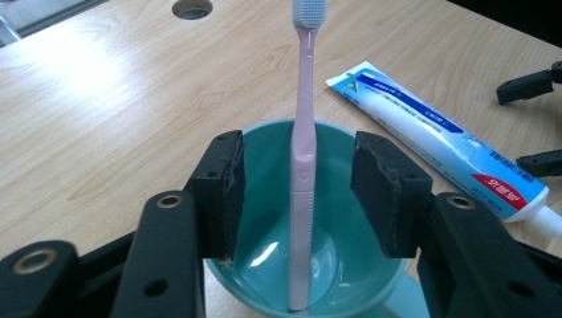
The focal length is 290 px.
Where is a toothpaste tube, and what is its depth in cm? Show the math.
Position in the image: (469, 162)
Edges: (436, 168), (463, 128)
Size in the image = sqrt((463 - 436)^2 + (168 - 128)^2) = 48 px
Real size ≈ 3.7 cm
Depth = focal length * real size / size in the image = 290 * 3.7 / 48 = 22.4 cm
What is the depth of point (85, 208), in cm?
21.5
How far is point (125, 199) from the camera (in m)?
0.220
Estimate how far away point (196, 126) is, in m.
0.258
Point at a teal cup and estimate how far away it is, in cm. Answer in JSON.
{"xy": [369, 297], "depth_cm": 10.6}
